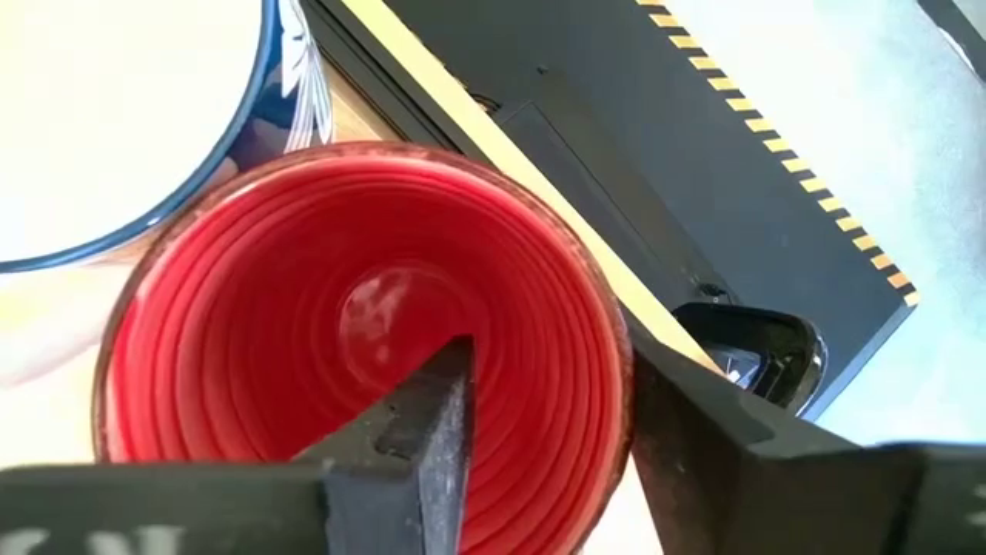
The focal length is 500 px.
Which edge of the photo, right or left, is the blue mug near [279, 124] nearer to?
left
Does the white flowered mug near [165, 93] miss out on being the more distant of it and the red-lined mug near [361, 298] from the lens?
yes
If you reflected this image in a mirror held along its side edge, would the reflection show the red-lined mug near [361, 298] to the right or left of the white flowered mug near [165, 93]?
left
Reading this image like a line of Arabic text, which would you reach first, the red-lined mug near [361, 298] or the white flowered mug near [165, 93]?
the red-lined mug
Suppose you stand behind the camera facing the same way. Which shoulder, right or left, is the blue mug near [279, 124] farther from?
right
